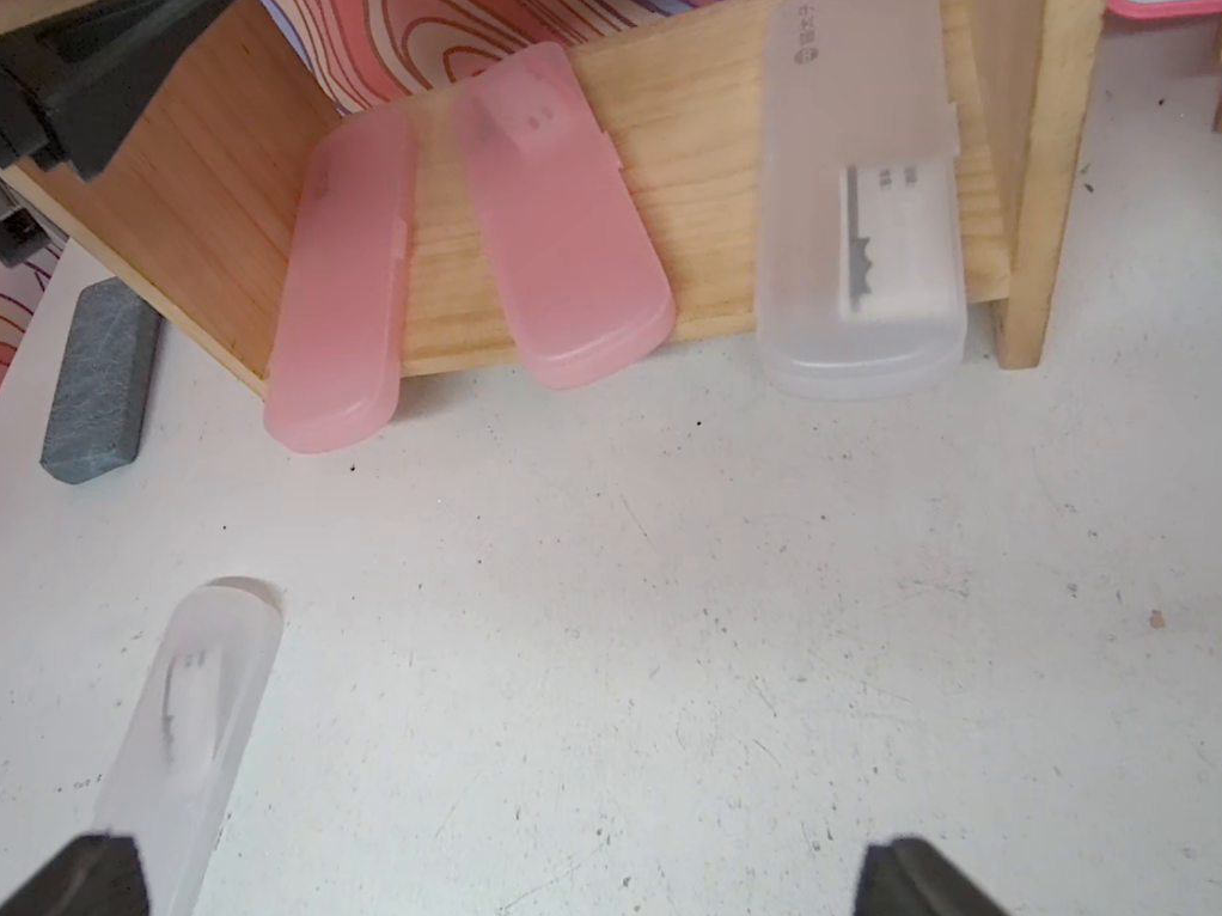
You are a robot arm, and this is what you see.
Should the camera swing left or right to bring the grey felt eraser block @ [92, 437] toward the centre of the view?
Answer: left
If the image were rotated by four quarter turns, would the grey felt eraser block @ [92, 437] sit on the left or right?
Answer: left
